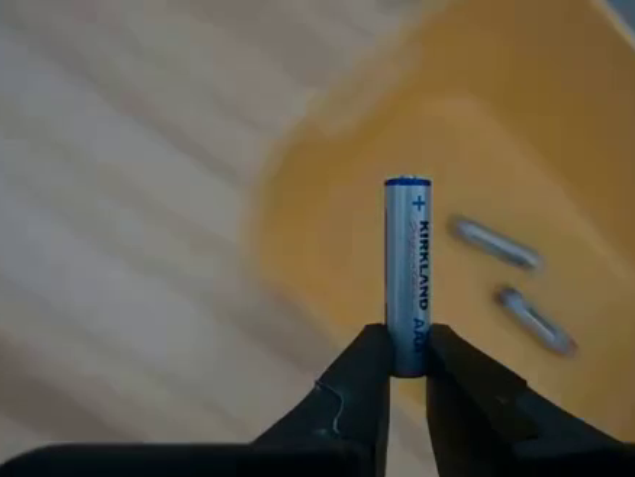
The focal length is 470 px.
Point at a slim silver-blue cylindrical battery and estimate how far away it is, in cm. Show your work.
Position in the image: (406, 273)
Endpoints: (408, 177), (408, 376)
Apparent size = 376 − 177 = 199 px
Real size ≈ 4.1 cm
Depth = focal length × real size / apparent size = 470 × 4.1 / 199 = 9.7 cm
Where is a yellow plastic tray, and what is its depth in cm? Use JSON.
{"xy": [570, 218], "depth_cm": 23.3}
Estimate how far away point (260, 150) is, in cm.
22.0
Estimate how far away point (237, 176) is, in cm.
21.8
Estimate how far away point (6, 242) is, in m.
0.21
